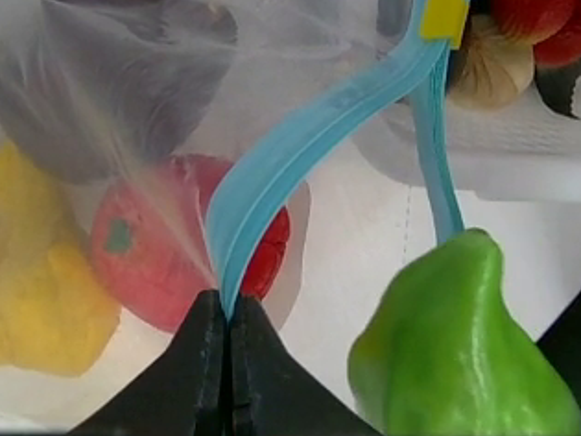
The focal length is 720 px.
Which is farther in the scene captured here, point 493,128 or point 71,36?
point 493,128

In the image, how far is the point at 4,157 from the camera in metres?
0.28

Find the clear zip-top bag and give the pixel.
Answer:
(113,47)

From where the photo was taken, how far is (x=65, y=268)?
264 millimetres

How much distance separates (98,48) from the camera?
0.25 metres

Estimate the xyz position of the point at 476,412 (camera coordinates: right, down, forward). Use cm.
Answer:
(3.6, 3.7, 14.0)

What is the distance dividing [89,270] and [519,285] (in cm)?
26.2

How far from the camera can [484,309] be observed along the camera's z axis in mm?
142

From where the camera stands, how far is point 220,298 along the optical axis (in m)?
0.13

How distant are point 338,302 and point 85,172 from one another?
15.9 centimetres

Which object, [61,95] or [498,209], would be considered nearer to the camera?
[61,95]

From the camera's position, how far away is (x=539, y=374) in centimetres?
15.1

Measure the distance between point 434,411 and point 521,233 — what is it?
0.979 feet

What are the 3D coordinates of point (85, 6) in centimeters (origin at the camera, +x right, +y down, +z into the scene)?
(-7.6, -7.9, 26.3)

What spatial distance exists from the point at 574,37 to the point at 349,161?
0.388ft

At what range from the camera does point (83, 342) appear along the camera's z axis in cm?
26.8

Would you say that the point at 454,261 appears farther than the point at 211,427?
Yes

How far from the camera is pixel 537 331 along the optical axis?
1.428ft
